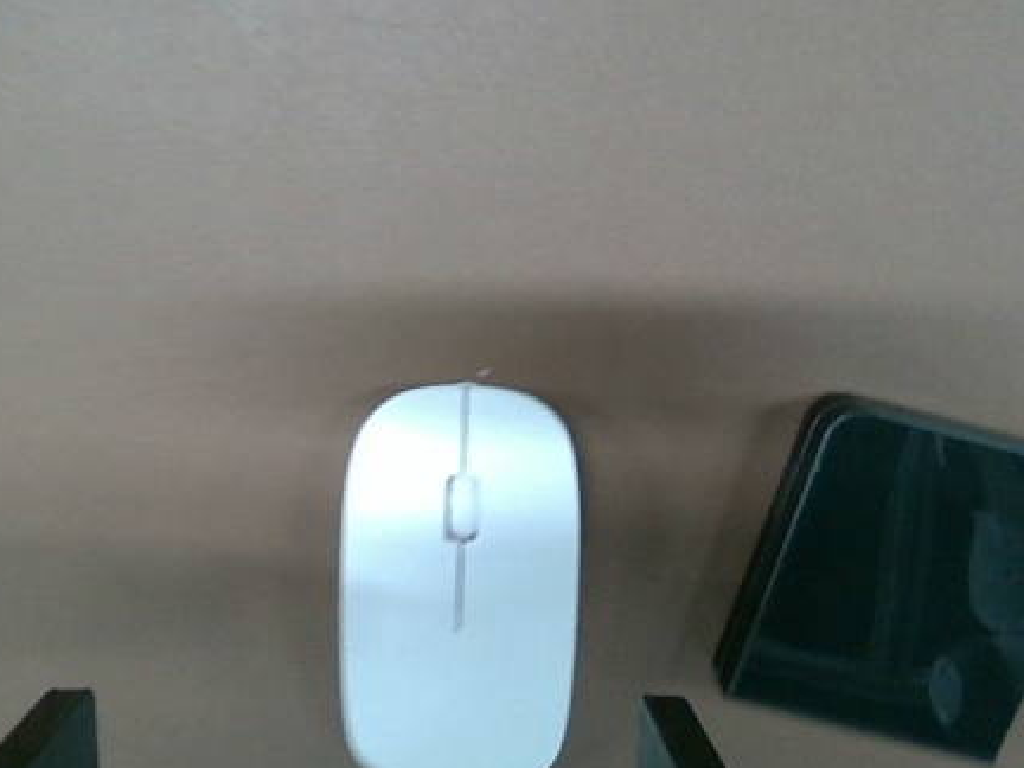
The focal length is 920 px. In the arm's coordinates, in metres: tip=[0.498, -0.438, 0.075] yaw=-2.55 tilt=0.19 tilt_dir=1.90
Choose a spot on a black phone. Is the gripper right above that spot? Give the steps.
Black phone: at (911, 581)
Spot straight below the gripper: (396, 554)
Offset right in the picture ~ 0.129 m
Offset up in the picture ~ -0.013 m
Picture right, in the arm's axes = (cos(yaw), sin(yaw)) = (cos(-2.55), sin(-2.55)) = (-0.830, -0.558)
Picture up, in the arm's axes = (-sin(yaw), cos(yaw)) = (0.558, -0.830)
Move = offset right * picture right + offset up * picture up = 0.129 * (-0.830, -0.558) + (-0.013) * (0.558, -0.830) = (-0.114, -0.061) m
New position = tip + move = (0.498, -0.438) + (-0.114, -0.061) = (0.384, -0.499) m
Distance to move = sqrt((-0.114)**2 + (-0.061)**2) = 0.129 m
Lined up (within 0.02 m)? 0.129 >= 0.02, so no
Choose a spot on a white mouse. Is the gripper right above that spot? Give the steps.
White mouse: at (461, 584)
Spot straight below the gripper: (396, 554)
Offset right in the picture ~ 0.015 m
Offset up in the picture ~ -0.009 m
Picture right, in the arm's axes = (cos(yaw), sin(yaw)) = (cos(-2.55), sin(-2.55)) = (-0.830, -0.558)
Picture up, in the arm's axes = (-sin(yaw), cos(yaw)) = (0.558, -0.830)
Move = offset right * picture right + offset up * picture up = 0.015 * (-0.830, -0.558) + (-0.009) * (0.558, -0.830) = (-0.017, -0.001) m
New position = tip + move = (0.498, -0.438) + (-0.017, -0.001) = (0.481, -0.439) m
Distance to move = sqrt((-0.017)**2 + (-0.001)**2) = 0.017 m
Lined up (within 0.02 m)? 0.017 < 0.02, so yes
